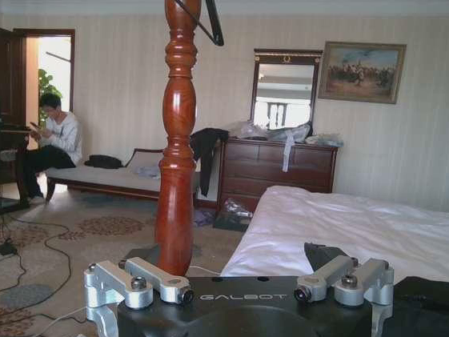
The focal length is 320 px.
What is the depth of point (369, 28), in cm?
336.8
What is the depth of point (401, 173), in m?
3.45
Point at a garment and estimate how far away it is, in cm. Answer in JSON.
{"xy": [66, 133], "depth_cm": 356.0}
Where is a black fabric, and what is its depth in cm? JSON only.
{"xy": [97, 160], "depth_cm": 394.7}
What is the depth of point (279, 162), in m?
3.24
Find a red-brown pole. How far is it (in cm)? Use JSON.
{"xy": [173, 232], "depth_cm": 75.4}
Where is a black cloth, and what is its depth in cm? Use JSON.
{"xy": [47, 157], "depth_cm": 337.4}
